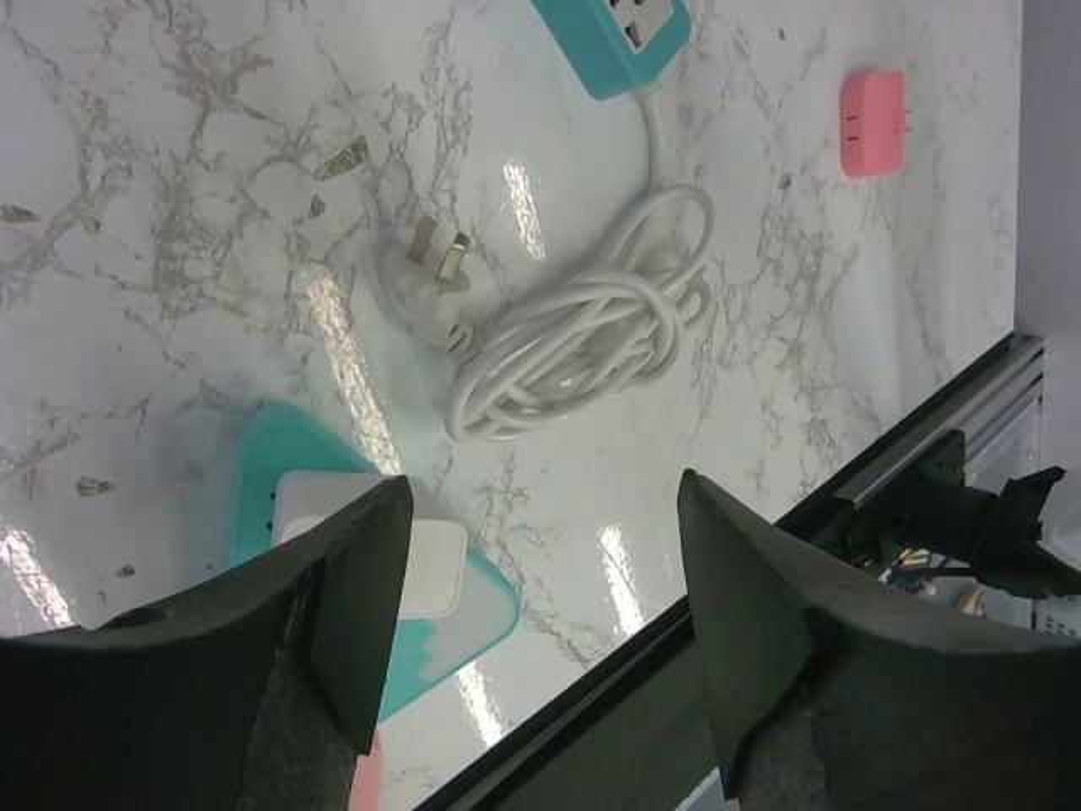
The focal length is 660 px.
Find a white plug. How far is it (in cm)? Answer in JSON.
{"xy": [426, 291], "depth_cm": 25.4}
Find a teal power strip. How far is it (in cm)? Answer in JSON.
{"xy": [617, 43], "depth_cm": 28.5}
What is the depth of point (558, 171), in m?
0.315
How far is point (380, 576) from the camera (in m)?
0.122
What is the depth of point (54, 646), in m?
0.042
